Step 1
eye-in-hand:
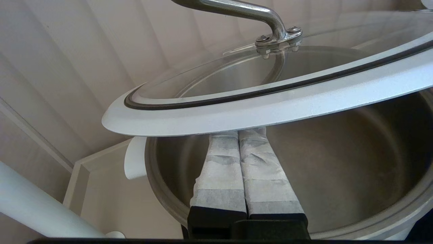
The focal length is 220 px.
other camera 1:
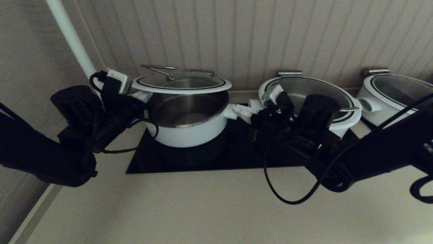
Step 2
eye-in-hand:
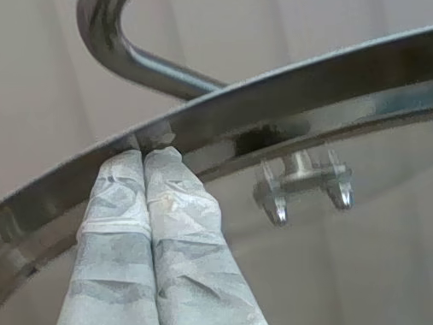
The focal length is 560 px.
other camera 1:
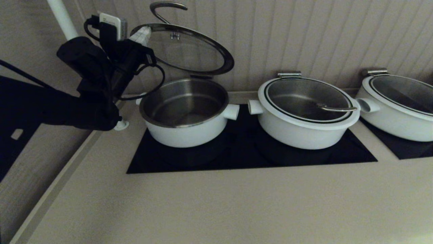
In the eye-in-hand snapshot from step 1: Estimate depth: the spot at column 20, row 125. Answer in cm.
39.1
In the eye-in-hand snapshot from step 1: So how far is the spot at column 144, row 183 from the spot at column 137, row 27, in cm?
27.4
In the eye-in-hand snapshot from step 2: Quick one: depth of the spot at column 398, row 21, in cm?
43.0
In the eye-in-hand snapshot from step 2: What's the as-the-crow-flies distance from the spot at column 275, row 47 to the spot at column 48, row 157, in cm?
17.0
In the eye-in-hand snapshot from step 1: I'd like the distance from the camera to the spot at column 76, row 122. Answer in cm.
42.3
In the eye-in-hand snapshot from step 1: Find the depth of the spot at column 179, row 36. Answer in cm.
39.2
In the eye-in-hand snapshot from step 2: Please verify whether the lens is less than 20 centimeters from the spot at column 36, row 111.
no
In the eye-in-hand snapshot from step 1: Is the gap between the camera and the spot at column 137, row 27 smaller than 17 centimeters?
no
